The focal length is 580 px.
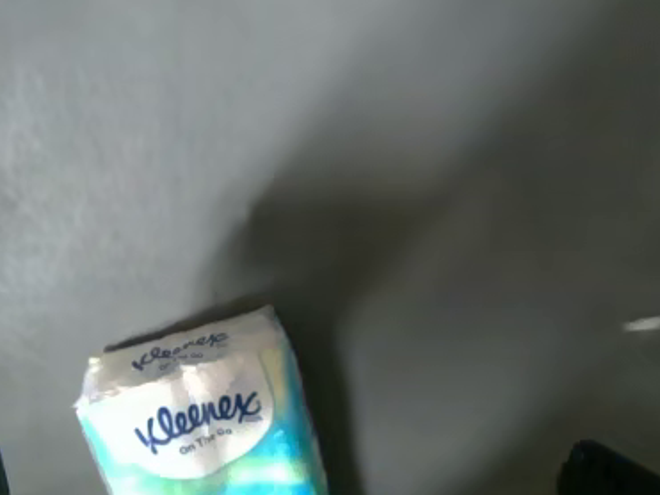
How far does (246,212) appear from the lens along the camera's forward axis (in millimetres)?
149

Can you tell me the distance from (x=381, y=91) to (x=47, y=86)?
0.266 feet

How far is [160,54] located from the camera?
137 mm

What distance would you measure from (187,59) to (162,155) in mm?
24

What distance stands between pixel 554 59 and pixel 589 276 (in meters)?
0.060

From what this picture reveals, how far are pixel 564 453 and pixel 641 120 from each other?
99 mm

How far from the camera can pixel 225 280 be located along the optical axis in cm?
15.3

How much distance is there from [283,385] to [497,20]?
4.01 inches

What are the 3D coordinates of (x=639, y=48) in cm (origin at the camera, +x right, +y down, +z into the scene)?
(7.7, -4.9, 15.2)

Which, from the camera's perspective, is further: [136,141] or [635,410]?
[635,410]

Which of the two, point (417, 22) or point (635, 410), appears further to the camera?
point (635, 410)

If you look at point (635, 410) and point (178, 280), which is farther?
point (635, 410)

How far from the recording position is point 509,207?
15.8 cm

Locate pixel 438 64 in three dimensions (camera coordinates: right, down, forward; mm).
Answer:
(26, -45, 147)

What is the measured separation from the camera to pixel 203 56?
0.454 feet

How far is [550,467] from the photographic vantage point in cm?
18.1

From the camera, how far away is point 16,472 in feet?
0.511

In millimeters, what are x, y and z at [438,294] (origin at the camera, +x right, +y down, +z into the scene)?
(29, 13, 162)

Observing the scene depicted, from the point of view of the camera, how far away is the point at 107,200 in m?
0.143

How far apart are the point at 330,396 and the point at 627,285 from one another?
0.292 ft

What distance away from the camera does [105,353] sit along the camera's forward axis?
0.497 ft
